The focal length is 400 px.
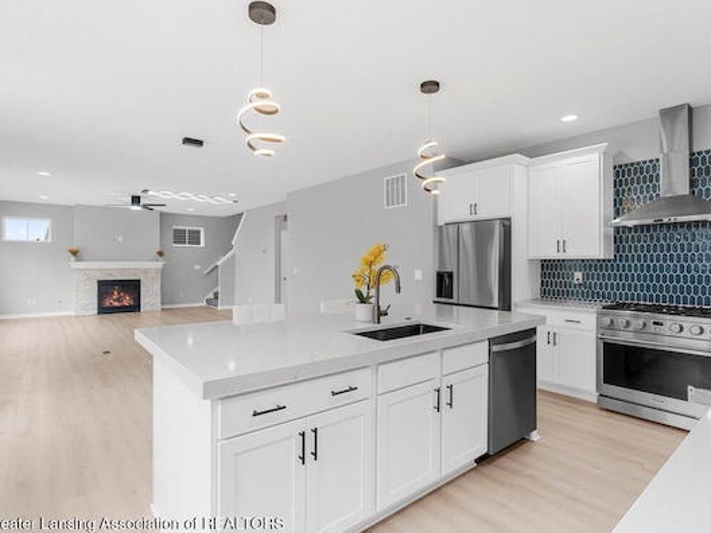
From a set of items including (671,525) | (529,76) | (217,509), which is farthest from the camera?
(529,76)

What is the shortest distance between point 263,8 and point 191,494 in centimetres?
237

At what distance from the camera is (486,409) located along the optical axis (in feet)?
8.52

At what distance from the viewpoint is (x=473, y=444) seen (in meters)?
2.50

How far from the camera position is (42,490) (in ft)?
8.10

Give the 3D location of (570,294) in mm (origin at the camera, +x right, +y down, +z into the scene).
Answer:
(2425, 310, 4443)

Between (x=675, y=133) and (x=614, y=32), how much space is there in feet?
5.58

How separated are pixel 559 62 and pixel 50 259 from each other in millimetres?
11510

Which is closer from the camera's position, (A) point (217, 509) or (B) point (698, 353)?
(A) point (217, 509)

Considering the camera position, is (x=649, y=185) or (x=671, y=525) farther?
(x=649, y=185)

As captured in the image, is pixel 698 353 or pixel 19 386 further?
pixel 19 386

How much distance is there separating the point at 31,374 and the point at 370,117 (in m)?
5.00

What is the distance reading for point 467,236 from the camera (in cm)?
459

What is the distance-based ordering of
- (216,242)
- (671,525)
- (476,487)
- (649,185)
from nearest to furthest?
(671,525) < (476,487) < (649,185) < (216,242)

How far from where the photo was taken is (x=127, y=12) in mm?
2279

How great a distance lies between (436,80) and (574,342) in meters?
2.74

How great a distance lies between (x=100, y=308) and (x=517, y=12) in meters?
11.2

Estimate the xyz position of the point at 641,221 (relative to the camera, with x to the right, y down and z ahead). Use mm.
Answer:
(2595, -410, 3538)

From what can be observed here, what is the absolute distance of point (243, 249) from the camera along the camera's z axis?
10.6 m

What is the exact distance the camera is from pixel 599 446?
2907 millimetres

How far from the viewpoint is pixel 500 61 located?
2.75m

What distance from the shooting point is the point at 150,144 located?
4820 mm

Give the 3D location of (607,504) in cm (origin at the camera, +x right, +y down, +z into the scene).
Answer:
(142, 133, 222)
